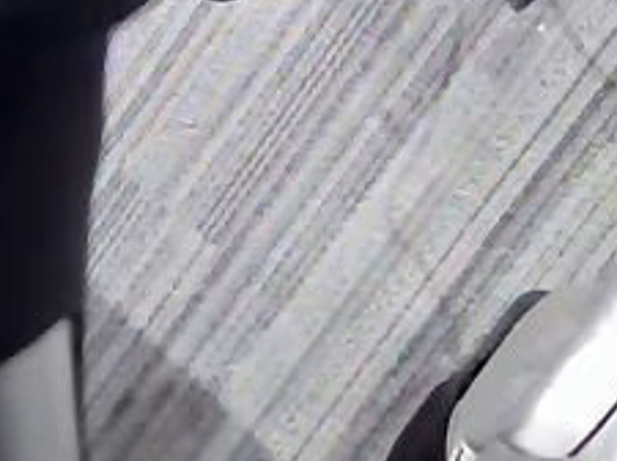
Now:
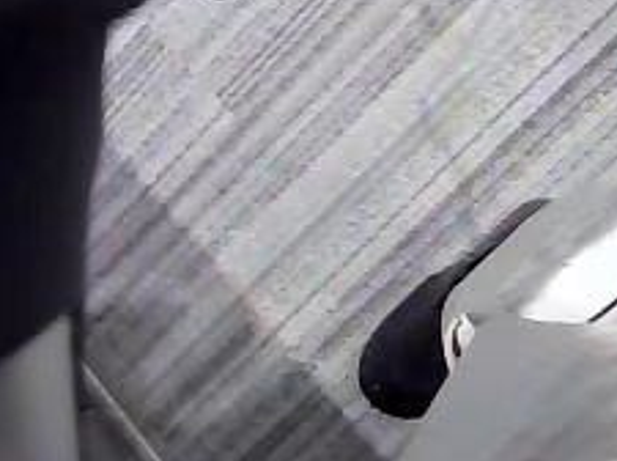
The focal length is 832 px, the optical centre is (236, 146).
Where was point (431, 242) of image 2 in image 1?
[433, 349]
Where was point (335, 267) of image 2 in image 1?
[340, 389]
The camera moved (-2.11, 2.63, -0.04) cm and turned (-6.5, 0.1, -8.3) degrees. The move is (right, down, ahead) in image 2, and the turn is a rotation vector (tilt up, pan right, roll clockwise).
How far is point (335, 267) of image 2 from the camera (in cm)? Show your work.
Match in image 1: (340, 389)
Lens distortion: small
Corrected for the turn = (340, 389) rotated by (6.5, -0.1, 8.3) degrees = (307, 302)
Disparity in y = 302 - 267 = 35 px
Pixels from centre = 302 - 146 = 156 px
Depth = (focal length * move down - pixels from centre * move ahead) / disparity = (832 * 2.63 - 156 * (-0.04)) / 35 = (2188.16 - (-6.24)) / 35 = 2194.4 / 35 = 62.7 cm
